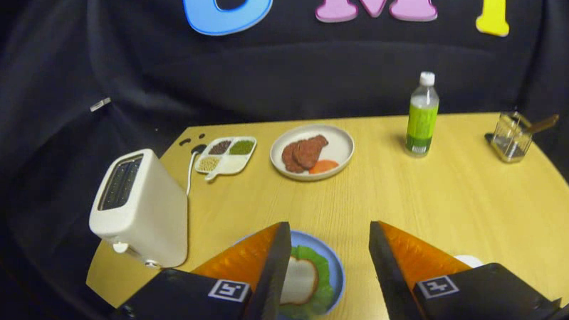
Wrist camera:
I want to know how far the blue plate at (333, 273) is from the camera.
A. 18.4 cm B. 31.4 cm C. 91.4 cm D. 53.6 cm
B
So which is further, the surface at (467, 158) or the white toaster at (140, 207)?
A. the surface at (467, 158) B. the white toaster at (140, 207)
A
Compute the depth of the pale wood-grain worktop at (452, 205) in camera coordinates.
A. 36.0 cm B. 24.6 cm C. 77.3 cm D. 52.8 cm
A
